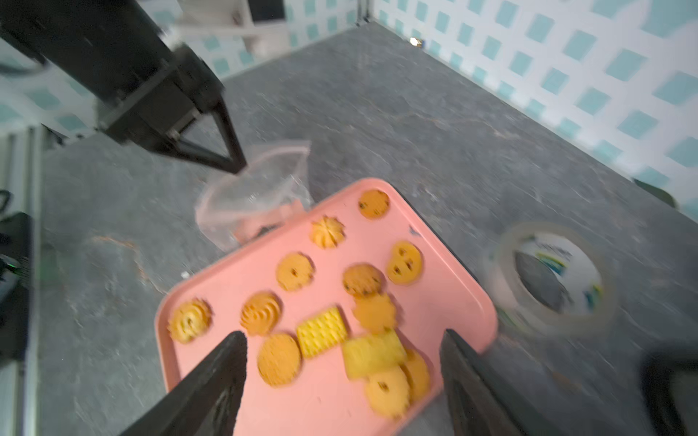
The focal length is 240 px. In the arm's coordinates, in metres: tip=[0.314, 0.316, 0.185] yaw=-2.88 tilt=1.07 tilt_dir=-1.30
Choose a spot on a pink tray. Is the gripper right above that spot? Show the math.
Pink tray: at (321, 404)
Spot straight below the gripper: (348, 374)
Offset right in the image ≈ -0.025 m
Offset up in the image ≈ -0.022 m
Image right, in the arm's axes = (cos(yaw), sin(yaw)) = (cos(-2.88), sin(-2.88)) = (-0.966, -0.259)
Image up, in the arm's axes = (-sin(yaw), cos(yaw)) = (0.259, -0.966)
Move = offset right × image right + offset up × image up = -0.025 × (-0.966, -0.259) + (-0.022) × (0.259, -0.966) = (0.018, 0.028) m
New position = tip + move = (0.314, 0.316) + (0.018, 0.028) = (0.332, 0.344) m
Distance to move = √(0.018² + 0.028²) = 0.033 m
Lined up (within 0.02 m)? 0.033 ≥ 0.02, so no
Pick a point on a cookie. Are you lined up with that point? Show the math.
Cookie: at (280, 353)
Spot straight below the gripper: (348, 374)
Offset right in the image ≈ -0.066 m
Offset up in the image ≈ 0.016 m
Image right, in the arm's axes = (cos(yaw), sin(yaw)) = (cos(-2.88), sin(-2.88)) = (-0.966, -0.259)
Image up, in the arm's axes = (-sin(yaw), cos(yaw)) = (0.259, -0.966)
Move = offset right × image right + offset up × image up = -0.066 × (-0.966, -0.259) + 0.016 × (0.259, -0.966) = (0.068, 0.002) m
New position = tip + move = (0.314, 0.316) + (0.068, 0.002) = (0.382, 0.318) m
Distance to move = √(0.068² + 0.002²) = 0.068 m
Lined up (within 0.02 m)? 0.068 ≥ 0.02, so no
